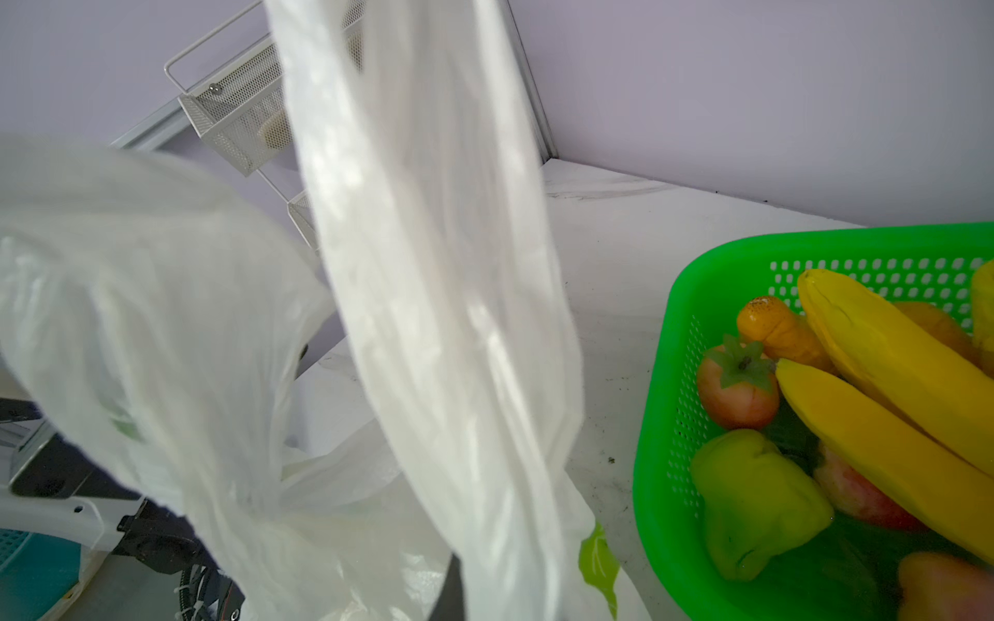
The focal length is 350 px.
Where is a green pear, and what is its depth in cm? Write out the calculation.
Pixel: (753, 500)
Endpoints: (702, 530), (797, 465)
Size in the image = sqrt((797 - 702)^2 + (530 - 465)^2) = 115 px
True size ≈ 7.3 cm
Distance = focal length * true size / size in the image = 350 * 7.3 / 115 = 22.2 cm
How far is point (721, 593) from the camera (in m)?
0.183
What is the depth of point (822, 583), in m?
0.209
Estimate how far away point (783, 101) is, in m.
0.363
